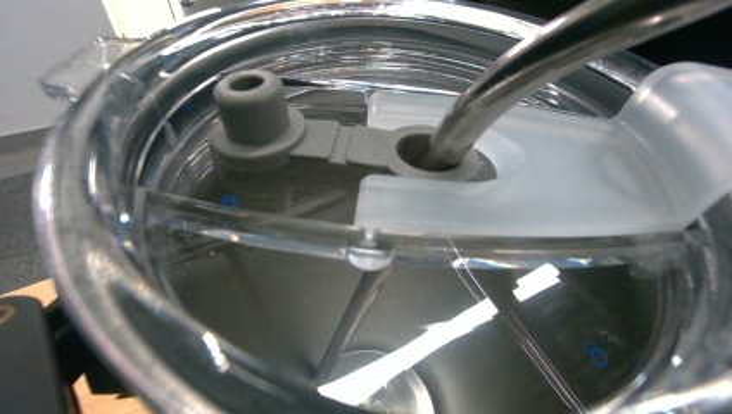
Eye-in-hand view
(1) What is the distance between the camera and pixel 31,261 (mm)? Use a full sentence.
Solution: From the viewpoint of this photo, pixel 31,261 is 1074 mm away.
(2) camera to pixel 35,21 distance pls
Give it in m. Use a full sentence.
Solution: Relative to the camera, pixel 35,21 sits at a depth of 1.210 m.
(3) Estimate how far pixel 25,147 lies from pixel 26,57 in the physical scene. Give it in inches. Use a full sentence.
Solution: Pixel 25,147 lies at a distance from pixel 26,57 of about 13.4 in.
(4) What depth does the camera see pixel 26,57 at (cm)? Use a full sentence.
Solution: The camera sees pixel 26,57 at a depth of 126.3 cm.
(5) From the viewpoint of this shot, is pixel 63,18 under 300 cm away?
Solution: Yes
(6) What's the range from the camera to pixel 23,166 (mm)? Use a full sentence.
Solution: Pixel 23,166 appears at a camera distance of 1332 mm.
